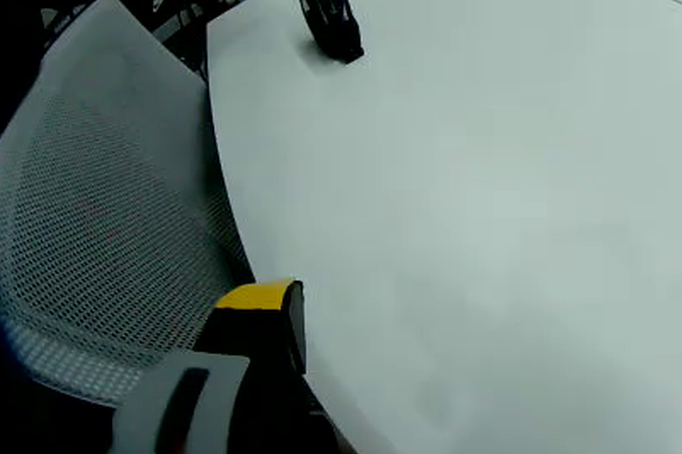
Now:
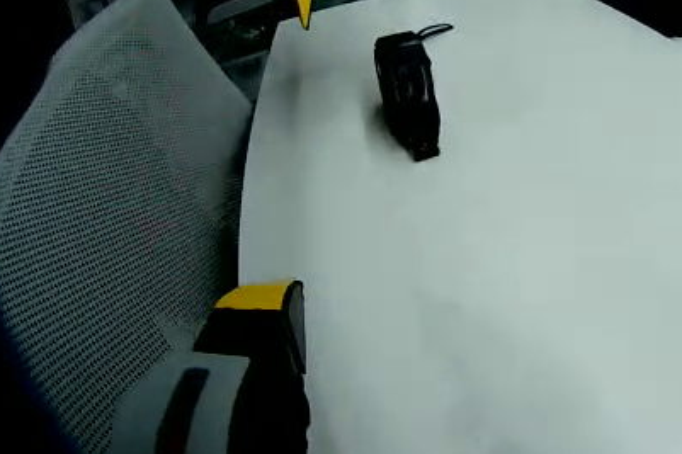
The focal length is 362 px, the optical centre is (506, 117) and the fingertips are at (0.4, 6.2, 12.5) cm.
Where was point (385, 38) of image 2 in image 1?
out of view
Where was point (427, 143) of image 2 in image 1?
[353, 48]
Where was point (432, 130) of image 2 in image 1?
[355, 37]
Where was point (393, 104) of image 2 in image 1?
[322, 28]
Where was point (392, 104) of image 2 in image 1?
[320, 29]
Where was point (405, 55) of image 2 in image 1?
out of view
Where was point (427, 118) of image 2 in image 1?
[350, 34]
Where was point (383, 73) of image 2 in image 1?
[309, 7]
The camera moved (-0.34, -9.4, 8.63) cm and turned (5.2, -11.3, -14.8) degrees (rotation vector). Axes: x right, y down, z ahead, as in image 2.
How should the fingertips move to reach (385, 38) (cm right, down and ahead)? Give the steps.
Same point in image 1: out of view, so can't triangulate
Depth ≈ 31.7 cm
Right of the camera ≈ -11.3 cm
Down from the camera ≈ -7.4 cm
Offset = (right, down, depth) - fingertips = (-11.3, -7.4, 31.7) - (0.4, 6.2, 12.5) = (-11.7, -13.6, 19.2) cm
Is that point where the fingertips would close? no
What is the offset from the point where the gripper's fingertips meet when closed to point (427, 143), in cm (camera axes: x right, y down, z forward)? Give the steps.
Same point in image 1: (353, 48)
Lens distortion: too large to triangulate
Depth ≈ 31.0 cm
Right of the camera = (x - centre x) × depth / focal length = (427 - 506) × 31.0 / 362 = -6.8 cm
Down from the camera = (y - centre y) × depth / focal length = (143 - 117) × 31.0 / 362 = 2.2 cm
Offset = (right, down, depth) - fingertips = (-6.8, 2.2, 31.0) - (0.4, 6.2, 12.5) = (-7.2, -4.0, 18.5) cm
Is that point where the fingertips would close? no
